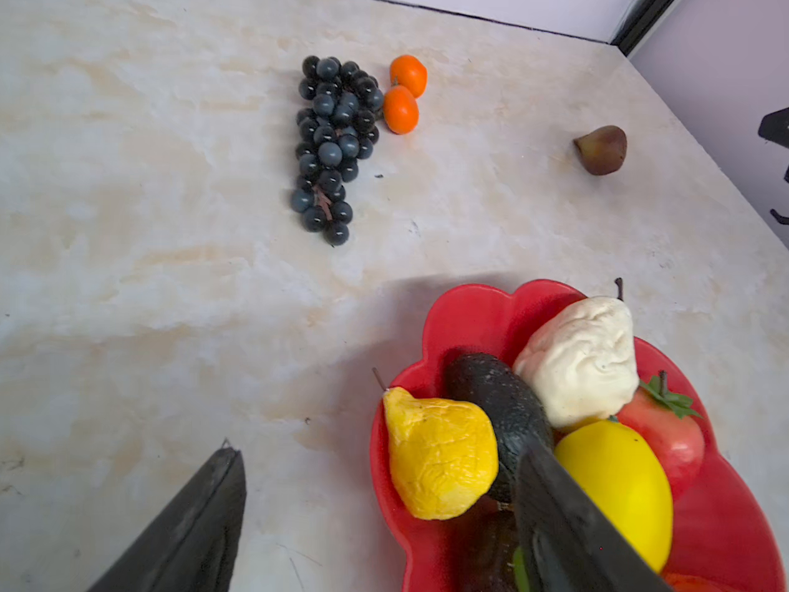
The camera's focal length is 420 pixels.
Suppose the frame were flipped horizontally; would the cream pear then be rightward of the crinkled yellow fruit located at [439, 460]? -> no
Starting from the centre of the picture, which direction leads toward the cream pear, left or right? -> right
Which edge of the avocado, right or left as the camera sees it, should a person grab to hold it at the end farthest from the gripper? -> right
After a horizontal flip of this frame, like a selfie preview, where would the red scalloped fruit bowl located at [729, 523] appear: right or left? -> left
